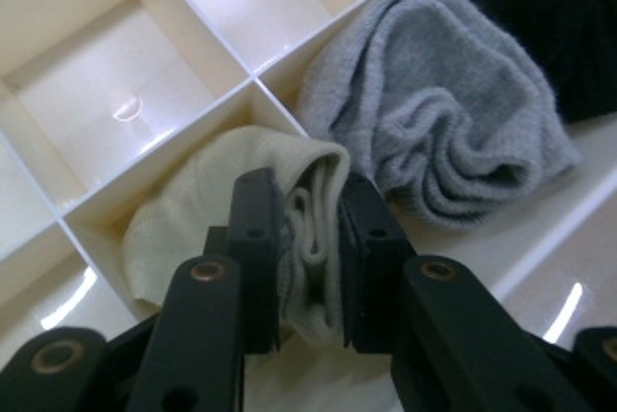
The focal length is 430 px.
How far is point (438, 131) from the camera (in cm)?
9.9
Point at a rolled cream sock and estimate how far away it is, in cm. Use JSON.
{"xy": [207, 194], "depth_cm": 9.6}
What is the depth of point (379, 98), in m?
0.10
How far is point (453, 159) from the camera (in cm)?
9.5
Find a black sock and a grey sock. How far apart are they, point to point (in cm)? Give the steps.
Black sock: pixel (563, 10), depth ≈ 10.3 cm
Grey sock: pixel (442, 127), depth ≈ 9.9 cm
Offset across the image ≈ 4.3 cm
Depth offset = 10.3 − 9.9 = 0.4 cm
Total distance = √(offset across the image² + depth offset²) = √(4.3² + 0.4²) = 4.3 cm
